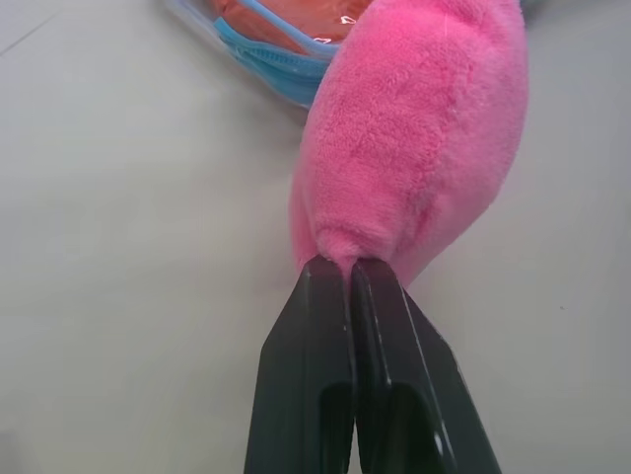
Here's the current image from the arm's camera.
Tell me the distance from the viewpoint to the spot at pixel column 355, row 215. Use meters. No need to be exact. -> 0.09 m.
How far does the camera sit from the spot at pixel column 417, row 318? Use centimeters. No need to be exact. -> Close to 7 cm.
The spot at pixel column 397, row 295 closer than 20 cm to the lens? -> Yes.
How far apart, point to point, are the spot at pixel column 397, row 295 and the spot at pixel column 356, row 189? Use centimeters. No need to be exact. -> Somewhere around 3 cm.
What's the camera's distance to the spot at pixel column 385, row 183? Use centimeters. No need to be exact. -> Roughly 9 cm.
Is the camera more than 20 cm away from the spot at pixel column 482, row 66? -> No.
